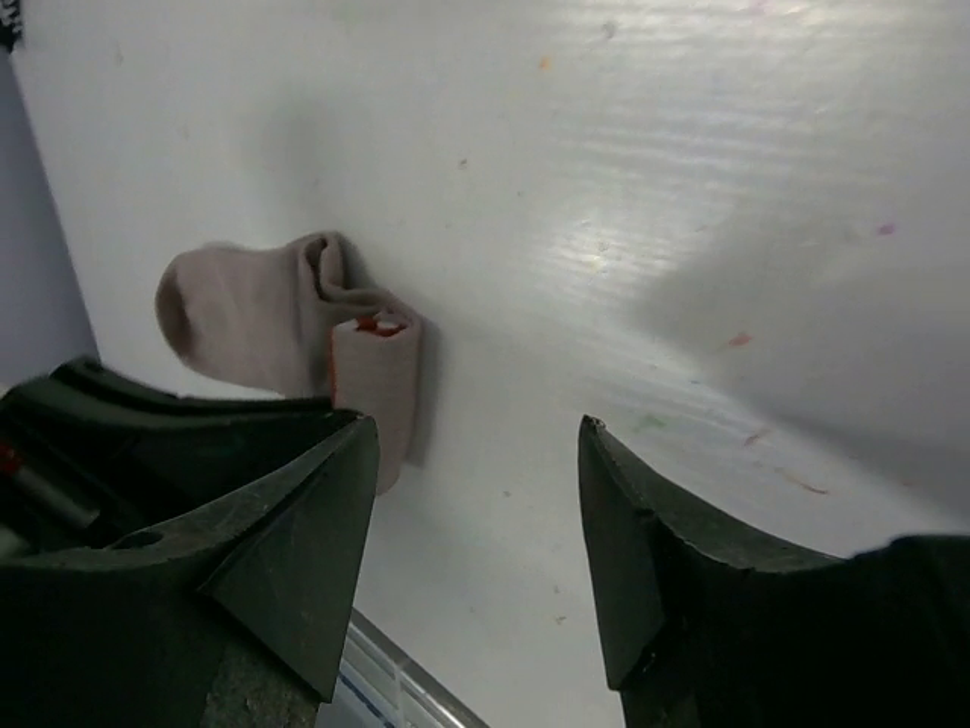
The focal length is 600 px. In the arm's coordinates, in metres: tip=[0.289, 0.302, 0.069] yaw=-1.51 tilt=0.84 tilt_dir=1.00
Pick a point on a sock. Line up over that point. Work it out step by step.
Sock: at (249, 311)
Where the gripper would land: (602, 366)
Error right in the image ≈ -0.182 m
Error up in the image ≈ -0.017 m, after correcting for the viewing angle (in raw pixels, the point is above the landing spot)
Image right, in the arm's axes = (cos(yaw), sin(yaw)) = (cos(-1.51), sin(-1.51)) = (0.061, -0.998)
Image up, in the arm's axes = (-sin(yaw), cos(yaw)) = (0.998, 0.061)
Move = error right × image right + error up × image up = -0.182 × (0.061, -0.998) + (-0.017) × (0.998, 0.061) = (-0.028, 0.181) m
Goal = tip + move = (0.289, 0.302) + (-0.028, 0.181) = (0.261, 0.483) m
Length of the move = √((-0.028)² + 0.181²) = 0.183 m
Lined up before the move (within 0.02 m)? 0.183 ≥ 0.02, so no
